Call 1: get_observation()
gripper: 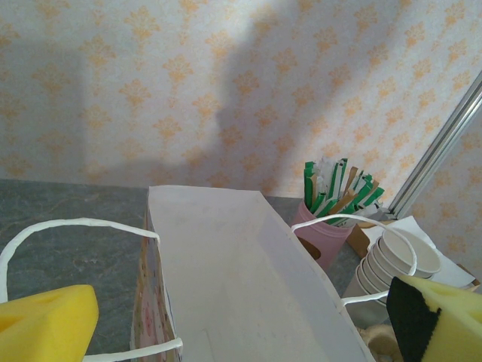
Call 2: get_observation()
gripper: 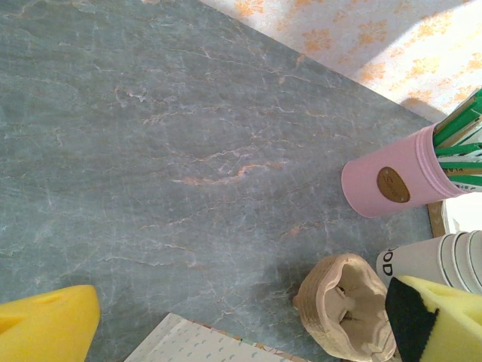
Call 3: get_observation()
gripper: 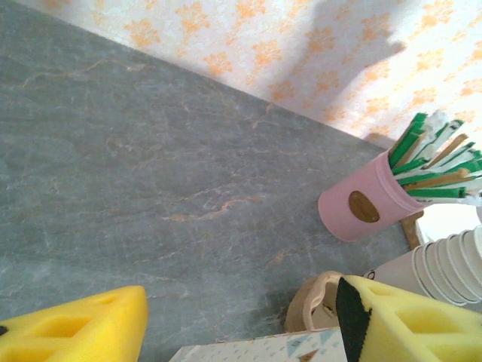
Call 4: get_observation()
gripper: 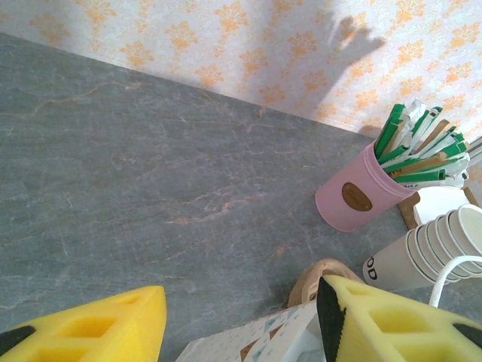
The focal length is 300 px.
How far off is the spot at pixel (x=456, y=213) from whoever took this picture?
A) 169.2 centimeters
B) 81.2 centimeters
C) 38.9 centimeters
C)
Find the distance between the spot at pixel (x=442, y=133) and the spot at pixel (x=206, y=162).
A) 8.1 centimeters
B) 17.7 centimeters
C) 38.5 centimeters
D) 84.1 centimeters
C)
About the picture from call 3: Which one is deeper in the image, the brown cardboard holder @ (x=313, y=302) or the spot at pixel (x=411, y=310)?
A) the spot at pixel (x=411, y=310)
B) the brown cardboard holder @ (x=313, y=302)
B)
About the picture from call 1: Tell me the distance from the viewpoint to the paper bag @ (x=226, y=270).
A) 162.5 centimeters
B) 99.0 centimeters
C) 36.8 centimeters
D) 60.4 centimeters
C)
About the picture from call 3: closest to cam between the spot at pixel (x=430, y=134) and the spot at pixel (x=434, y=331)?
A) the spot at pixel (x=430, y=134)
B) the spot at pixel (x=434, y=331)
B)
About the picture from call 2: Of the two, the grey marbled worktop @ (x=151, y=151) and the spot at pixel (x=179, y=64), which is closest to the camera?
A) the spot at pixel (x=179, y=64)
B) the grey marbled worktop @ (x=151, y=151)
B)
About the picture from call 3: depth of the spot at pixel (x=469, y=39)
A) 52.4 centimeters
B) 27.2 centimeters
A)
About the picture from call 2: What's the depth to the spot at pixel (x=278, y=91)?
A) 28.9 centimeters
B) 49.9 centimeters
B)
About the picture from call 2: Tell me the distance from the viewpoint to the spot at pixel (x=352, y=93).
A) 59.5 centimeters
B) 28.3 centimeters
A)
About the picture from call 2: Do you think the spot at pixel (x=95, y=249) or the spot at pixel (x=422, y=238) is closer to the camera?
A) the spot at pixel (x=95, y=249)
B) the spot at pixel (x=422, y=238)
A)
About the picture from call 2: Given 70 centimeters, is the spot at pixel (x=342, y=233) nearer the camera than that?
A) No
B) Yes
B)
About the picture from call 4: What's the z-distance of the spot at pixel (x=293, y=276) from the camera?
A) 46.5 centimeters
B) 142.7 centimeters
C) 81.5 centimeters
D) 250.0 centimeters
A)
